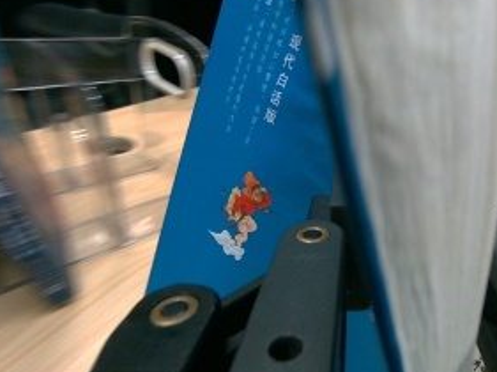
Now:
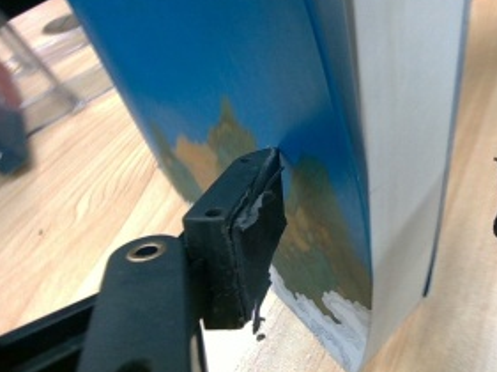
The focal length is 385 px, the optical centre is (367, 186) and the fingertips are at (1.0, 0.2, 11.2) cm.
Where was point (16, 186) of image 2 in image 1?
[58, 318]
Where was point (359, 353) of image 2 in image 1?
out of view
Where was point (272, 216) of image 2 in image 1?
out of view
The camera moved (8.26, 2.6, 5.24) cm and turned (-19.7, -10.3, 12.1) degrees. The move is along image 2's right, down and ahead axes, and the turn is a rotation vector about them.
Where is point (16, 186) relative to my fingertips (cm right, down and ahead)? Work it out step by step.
Same point in image 1: (58, 318)
Lens distortion: small
Without the rotation = (58, 318) rotated by (19.7, 10.3, -12.1) degrees = (190, 219)
Shift in x = 190 - 16 = 174 px
Pixels from centre = 190 - 367 = -177 px
Depth = (focal length × move right - pixels from centre × move ahead) / shift = (385 × 8.26 - (-177) × 5.24) / 174 = (3180.1 - (-927.48)) / 174 = 4107.58 / 174 = 23.6 cm
Right of the camera ≈ -21.8 cm
Down from the camera ≈ 0.0 cm
Offset = (right, down, depth) - fingertips = (-21.8, 0.0, 23.6) - (1.0, 0.2, 11.2) = (-22.8, -0.2, 12.4) cm
Between the fingers? no
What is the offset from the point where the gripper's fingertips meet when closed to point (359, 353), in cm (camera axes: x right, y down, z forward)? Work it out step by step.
Same point in image 1: out of view, so can't triangulate
Depth by eye ≈ 13.5 cm
Right of the camera = (x - centre x) × depth / focal length = (359 - 367) × 13.5 / 385 = -0.3 cm
Down from the camera = (y - centre y) × depth / focal length = (353 - 186) × 13.5 / 385 = 5.9 cm
Offset = (right, down, depth) - fingertips = (-0.3, 5.9, 13.5) - (1.0, 0.2, 11.2) = (-1.3, 5.7, 2.3) cm
Between the fingers? no
